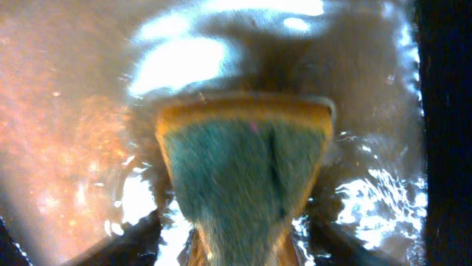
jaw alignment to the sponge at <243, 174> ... Right by 0.1 in, then up by 1.1 in.
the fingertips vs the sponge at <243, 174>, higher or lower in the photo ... Lower.
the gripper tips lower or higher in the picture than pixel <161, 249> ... Higher.
